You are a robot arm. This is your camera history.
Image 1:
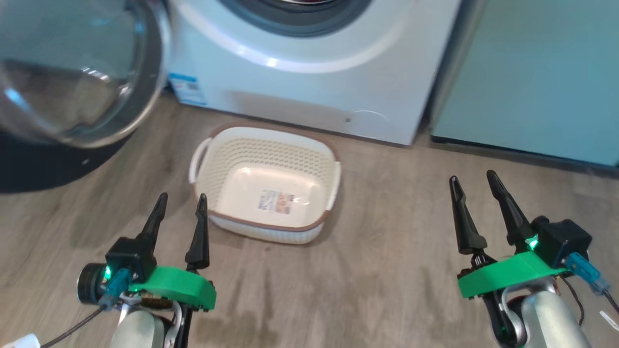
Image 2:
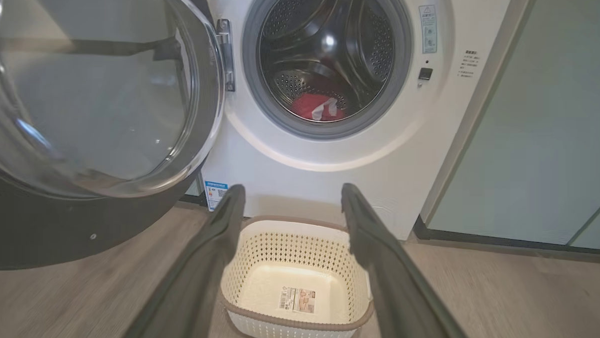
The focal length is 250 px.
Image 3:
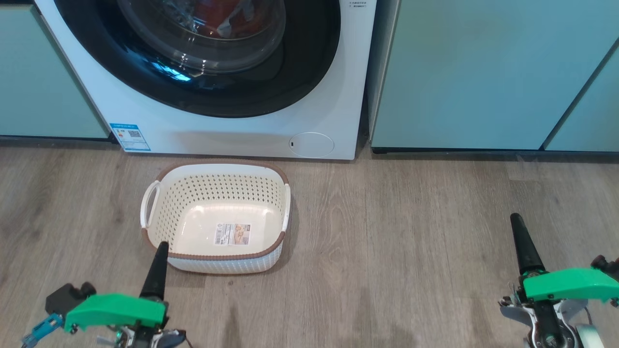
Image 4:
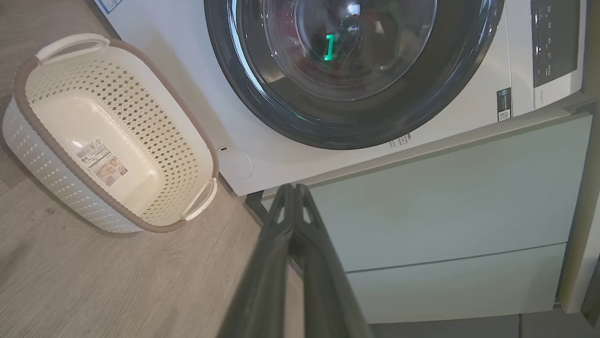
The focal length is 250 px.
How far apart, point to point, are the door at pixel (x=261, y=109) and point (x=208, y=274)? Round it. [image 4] 42 centimeters
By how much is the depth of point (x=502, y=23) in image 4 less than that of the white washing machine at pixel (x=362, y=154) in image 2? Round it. 22 centimeters
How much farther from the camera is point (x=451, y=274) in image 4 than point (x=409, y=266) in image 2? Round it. 73 centimeters
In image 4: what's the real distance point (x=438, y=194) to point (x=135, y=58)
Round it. 70 centimeters
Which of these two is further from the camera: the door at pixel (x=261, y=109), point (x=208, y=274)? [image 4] point (x=208, y=274)
